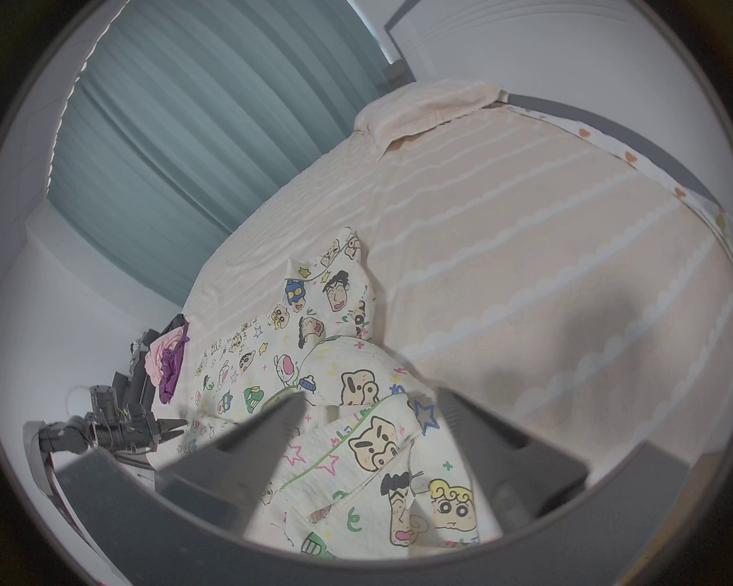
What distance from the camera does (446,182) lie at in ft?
0.93

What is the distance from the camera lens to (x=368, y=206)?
13.93 inches

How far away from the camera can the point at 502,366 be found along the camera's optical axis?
0.13m

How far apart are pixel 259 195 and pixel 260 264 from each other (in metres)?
1.22

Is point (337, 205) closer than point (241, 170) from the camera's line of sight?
Yes

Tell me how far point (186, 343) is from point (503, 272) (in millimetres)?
986

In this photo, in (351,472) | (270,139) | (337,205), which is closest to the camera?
(351,472)

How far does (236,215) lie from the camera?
1425 millimetres

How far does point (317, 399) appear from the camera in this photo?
0.578 ft

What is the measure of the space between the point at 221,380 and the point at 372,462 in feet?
1.19

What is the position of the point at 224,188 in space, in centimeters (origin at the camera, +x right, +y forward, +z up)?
(-110.6, 122.7, 82.2)

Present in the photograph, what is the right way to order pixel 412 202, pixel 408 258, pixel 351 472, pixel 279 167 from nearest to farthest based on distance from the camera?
pixel 351 472 → pixel 408 258 → pixel 412 202 → pixel 279 167

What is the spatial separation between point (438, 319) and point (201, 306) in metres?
0.95

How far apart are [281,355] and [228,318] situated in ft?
1.00

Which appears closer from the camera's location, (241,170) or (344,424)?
(344,424)

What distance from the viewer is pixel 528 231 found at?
0.569ft

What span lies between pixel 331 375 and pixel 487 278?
175 mm

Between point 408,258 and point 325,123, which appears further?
point 325,123

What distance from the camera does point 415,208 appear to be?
0.28 m

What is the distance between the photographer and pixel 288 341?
275 millimetres

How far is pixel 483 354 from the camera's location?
0.472ft

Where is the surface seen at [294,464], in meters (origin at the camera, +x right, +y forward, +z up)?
(-0.072, 0.153, -0.173)

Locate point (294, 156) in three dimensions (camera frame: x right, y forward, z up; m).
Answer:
(-0.510, 1.194, 0.975)
